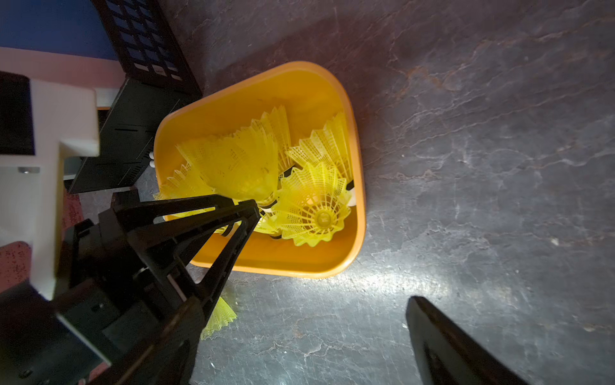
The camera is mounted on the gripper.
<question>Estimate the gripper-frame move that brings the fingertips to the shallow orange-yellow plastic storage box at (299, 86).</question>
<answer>left: 0.5 cm, up: 7.8 cm and forward: 14.2 cm</answer>
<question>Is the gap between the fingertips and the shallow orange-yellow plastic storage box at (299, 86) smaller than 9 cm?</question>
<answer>no</answer>
